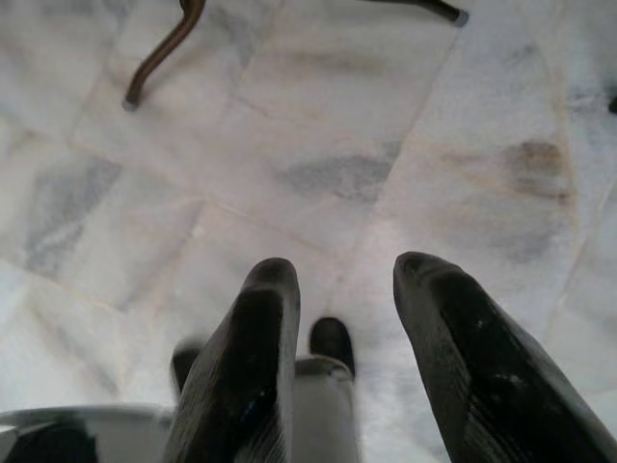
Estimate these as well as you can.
camera to the surface at (220, 128) distance pls
[centimeters] Roughly is fine. Tell me briefly. Answer: About 71cm.
Tell me the distance from the viewpoint to the surface at (450, 106). [centimeters] Roughly is fine. Answer in a sentence. Answer: I'd say 66cm.
Tell me if the surface at (155, 59) is nearer to the camera than 200cm. (yes/no) Answer: yes
What's the z-distance of the surface at (388, 178) from the camera? [centimeters] Roughly is fine. Answer in a sentence. Answer: The depth is 66cm.
What distance is there between the surface at (155, 59) and the surface at (450, 330)? [centimeters] Roughly is fine. Tell me briefly. Answer: roughly 69cm
depth of the surface at (441, 201)
[centimeters] Roughly is fine. Answer in a sentence. Answer: I'd estimate 64cm.
Estimate the real-world distance between the surface at (220, 128) and the surface at (197, 247). [centimeters] Roughly is fine. Answer in a sentence. Answer: They're about 22cm apart.
